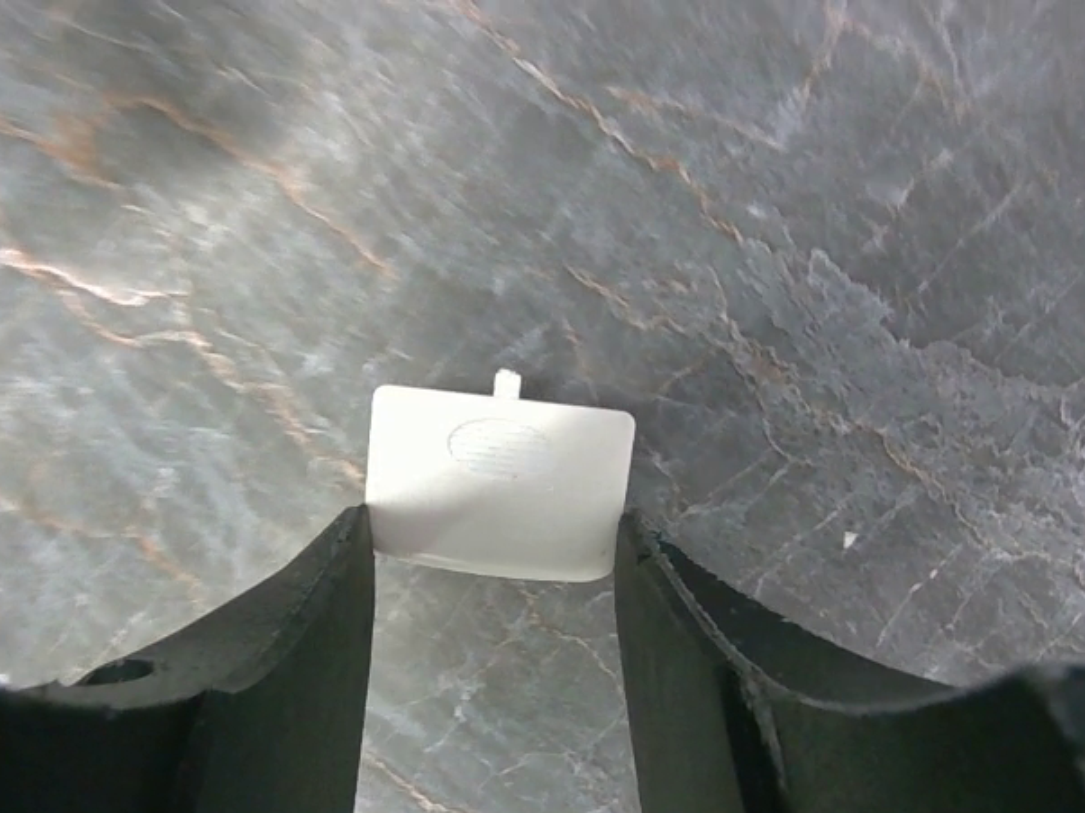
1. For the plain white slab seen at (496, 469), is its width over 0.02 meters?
yes
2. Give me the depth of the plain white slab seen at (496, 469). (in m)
about 0.145 meters
